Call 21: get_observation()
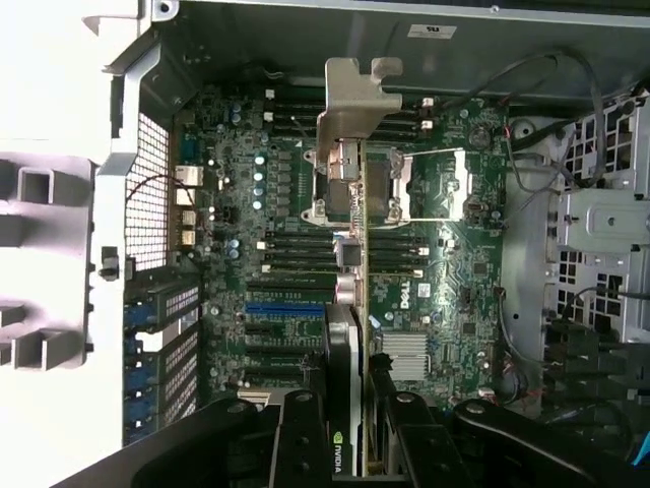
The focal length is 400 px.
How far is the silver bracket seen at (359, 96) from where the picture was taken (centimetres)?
I'd estimate 12.7 centimetres.
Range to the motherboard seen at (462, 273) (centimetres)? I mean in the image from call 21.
Roughly 38.5 centimetres from the viewpoint.
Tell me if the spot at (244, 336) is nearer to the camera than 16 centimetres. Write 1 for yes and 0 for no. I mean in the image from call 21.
0
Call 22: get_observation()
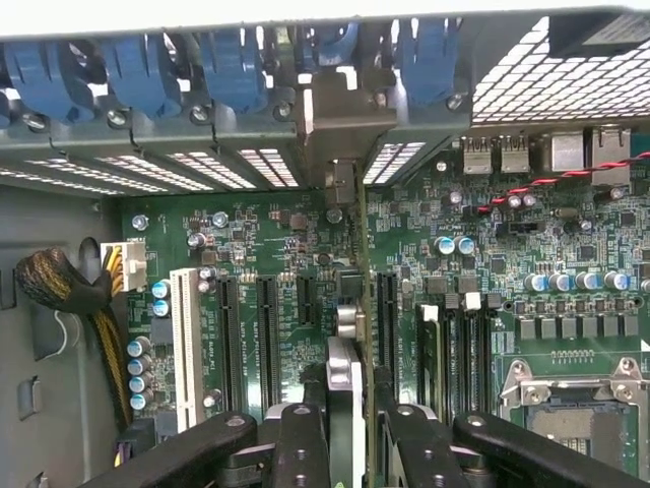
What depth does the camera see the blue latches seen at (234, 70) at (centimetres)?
It's about 8.2 centimetres away.
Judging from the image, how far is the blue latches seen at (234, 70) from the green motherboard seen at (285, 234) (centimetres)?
Just about 12.7 centimetres.
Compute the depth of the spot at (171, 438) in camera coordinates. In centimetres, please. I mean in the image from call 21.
8.6 centimetres or so.
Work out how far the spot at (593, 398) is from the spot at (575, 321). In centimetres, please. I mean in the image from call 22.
approx 4.4 centimetres
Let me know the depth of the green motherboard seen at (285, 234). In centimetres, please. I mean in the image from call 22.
Estimated at 20.6 centimetres.
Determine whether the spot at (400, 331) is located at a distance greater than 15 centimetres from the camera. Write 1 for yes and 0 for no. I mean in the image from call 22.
1
